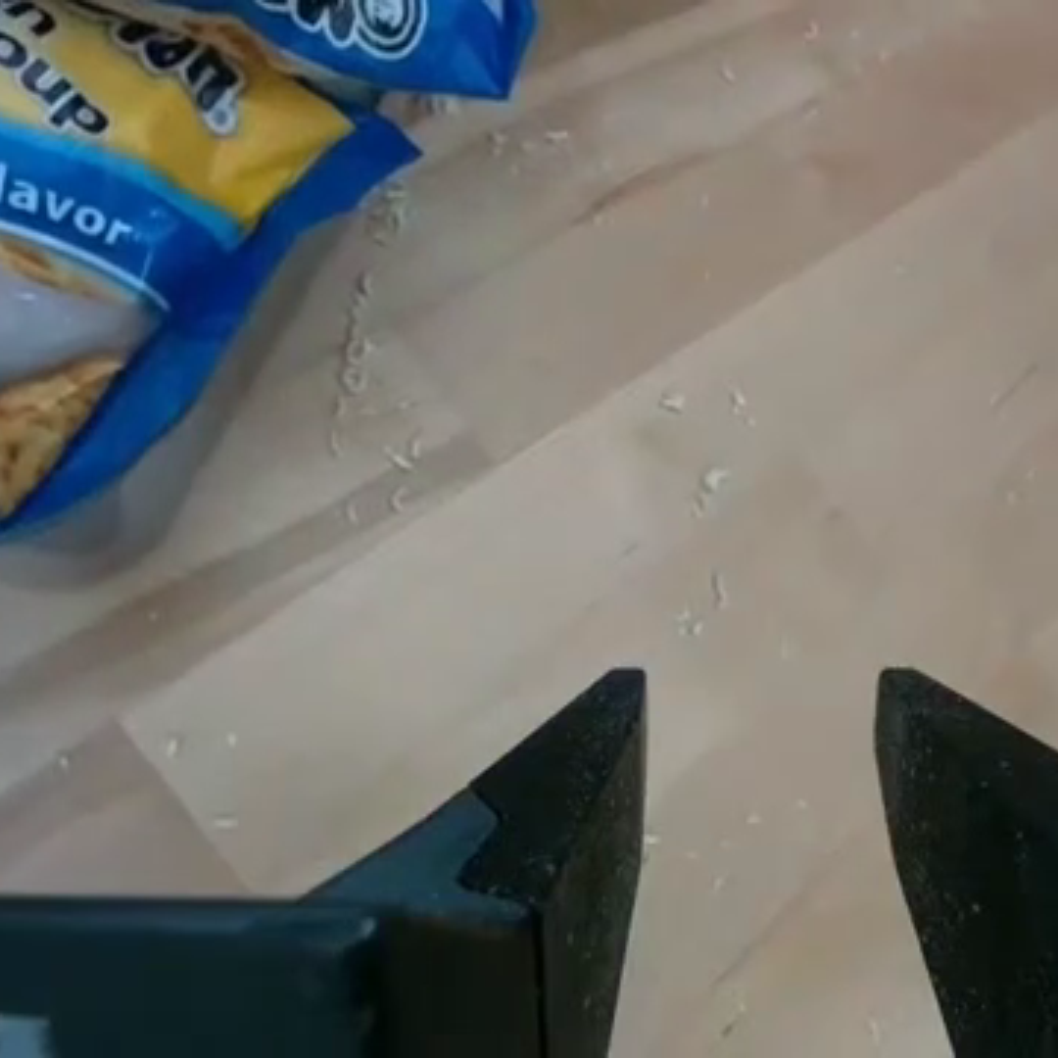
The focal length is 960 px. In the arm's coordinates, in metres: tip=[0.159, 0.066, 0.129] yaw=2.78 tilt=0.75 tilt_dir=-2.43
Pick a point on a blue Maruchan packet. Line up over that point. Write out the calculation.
Blue Maruchan packet: pixel (24, 180)
Spot straight below the gripper: (476, 770)
Error right in the image ≈ -0.101 m
Error up in the image ≈ 0.093 m
Image right, in the arm's axes = (cos(yaw), sin(yaw)) = (cos(2.78), sin(2.78)) = (-0.935, 0.354)
Image up, in the arm's axes = (-sin(yaw), cos(yaw)) = (-0.354, -0.935)
Move = error right × image right + error up × image up = -0.101 × (-0.935, 0.354) + 0.093 × (-0.354, -0.935) = (0.062, -0.123) m
New position = tip + move = (0.159, 0.066) + (0.062, -0.123) = (0.221, -0.057) m
Distance to move = √(0.062² + (-0.123)²) = 0.138 m
Lined up already (within 0.02 m)? 0.138 ≥ 0.02, so no
